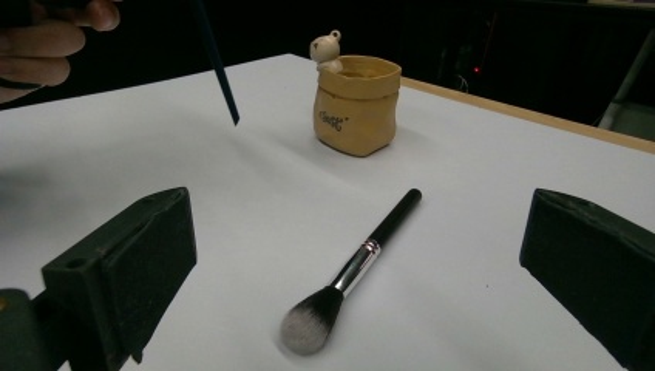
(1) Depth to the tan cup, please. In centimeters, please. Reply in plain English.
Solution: The camera is 29.5 centimeters from the tan cup.
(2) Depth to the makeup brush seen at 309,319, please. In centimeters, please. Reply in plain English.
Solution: The camera is 16.0 centimeters from the makeup brush seen at 309,319.
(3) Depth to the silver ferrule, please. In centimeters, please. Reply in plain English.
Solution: The camera is 19.0 centimeters from the silver ferrule.
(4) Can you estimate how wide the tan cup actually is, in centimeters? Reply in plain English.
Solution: That'd be about 7.5 centimeters.
